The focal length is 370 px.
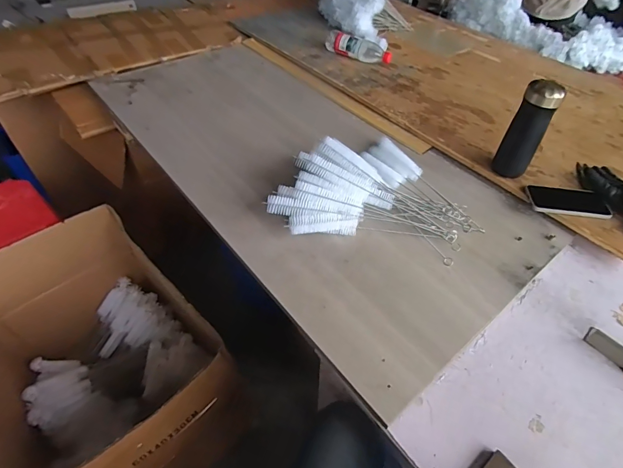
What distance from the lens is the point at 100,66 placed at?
3.880 feet

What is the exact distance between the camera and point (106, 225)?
3.746 ft

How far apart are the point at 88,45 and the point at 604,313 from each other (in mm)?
1563

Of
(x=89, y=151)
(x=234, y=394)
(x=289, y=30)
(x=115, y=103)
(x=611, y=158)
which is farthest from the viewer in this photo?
(x=289, y=30)

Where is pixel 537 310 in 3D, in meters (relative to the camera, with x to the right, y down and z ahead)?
(0.398, 0.134, 0.630)

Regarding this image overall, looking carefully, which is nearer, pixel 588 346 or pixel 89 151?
pixel 588 346

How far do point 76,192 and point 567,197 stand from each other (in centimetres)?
155.4

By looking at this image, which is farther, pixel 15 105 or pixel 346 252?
pixel 15 105

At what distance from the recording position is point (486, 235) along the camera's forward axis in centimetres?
71.3

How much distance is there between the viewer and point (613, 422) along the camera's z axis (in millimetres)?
505

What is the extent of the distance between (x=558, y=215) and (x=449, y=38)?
1.052m

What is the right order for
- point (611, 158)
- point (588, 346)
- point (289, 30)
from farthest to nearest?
1. point (289, 30)
2. point (611, 158)
3. point (588, 346)

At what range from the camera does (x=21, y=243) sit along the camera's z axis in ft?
3.325

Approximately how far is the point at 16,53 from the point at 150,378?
1.061 metres

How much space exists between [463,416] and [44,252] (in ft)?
3.641

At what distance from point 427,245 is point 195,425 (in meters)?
0.624

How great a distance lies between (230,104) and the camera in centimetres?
105.3

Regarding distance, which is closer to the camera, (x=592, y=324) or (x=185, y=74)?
(x=592, y=324)

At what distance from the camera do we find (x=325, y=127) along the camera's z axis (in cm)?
99.0

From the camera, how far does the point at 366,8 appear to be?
50.80 inches

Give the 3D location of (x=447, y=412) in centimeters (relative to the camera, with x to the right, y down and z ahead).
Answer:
(19.5, 25.4, 52.1)

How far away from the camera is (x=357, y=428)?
21.64 inches

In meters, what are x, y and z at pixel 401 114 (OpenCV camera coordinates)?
(0.246, -0.323, 0.996)
